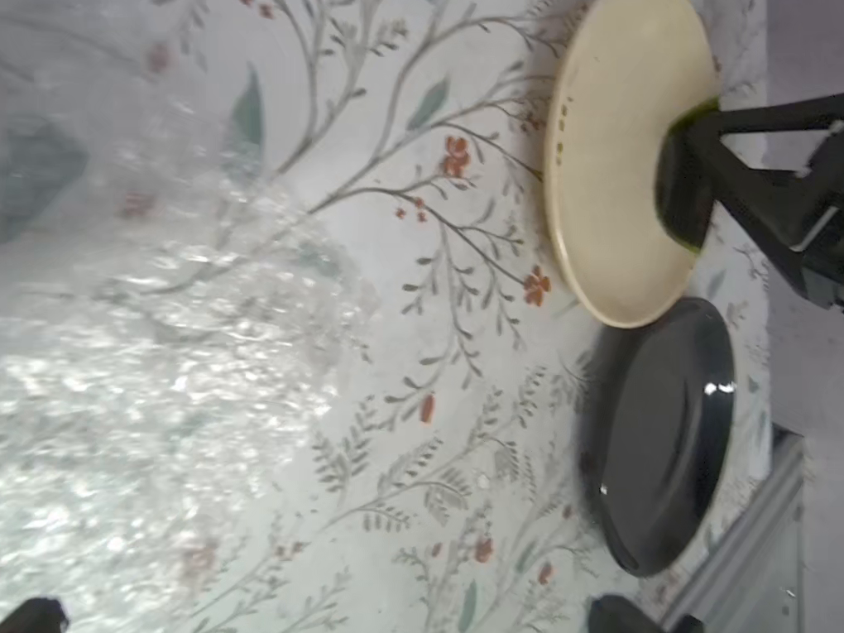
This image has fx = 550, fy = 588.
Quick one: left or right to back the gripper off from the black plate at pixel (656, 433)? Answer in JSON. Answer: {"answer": "left"}
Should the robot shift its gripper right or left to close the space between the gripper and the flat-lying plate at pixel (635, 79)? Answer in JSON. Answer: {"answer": "right"}
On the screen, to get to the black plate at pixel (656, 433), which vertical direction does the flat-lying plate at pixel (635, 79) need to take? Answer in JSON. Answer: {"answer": "down"}
